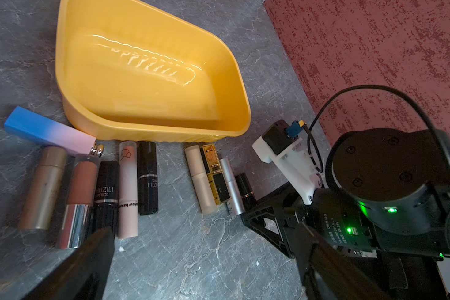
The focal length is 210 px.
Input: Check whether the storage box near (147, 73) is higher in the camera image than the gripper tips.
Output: Yes.
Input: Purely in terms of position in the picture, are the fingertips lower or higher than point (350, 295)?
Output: Higher.
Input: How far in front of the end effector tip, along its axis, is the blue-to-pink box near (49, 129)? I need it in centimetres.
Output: 10.5 cm.
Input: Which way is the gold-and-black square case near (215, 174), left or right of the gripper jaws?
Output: Right.
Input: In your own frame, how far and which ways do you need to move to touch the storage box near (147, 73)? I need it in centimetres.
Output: 8.3 cm to the left, then 0.9 cm up, then 24.0 cm forward.
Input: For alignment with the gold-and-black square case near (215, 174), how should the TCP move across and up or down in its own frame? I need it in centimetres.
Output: 1.6 cm to the right, then 10.1 cm down.
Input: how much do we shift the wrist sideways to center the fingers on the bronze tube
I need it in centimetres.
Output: 13.4 cm to the left.
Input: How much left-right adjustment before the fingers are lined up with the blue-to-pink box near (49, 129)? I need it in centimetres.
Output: 14.3 cm to the left.
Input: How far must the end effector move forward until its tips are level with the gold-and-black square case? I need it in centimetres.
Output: 16.1 cm.
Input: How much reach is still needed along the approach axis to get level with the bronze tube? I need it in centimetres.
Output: 6.9 cm.
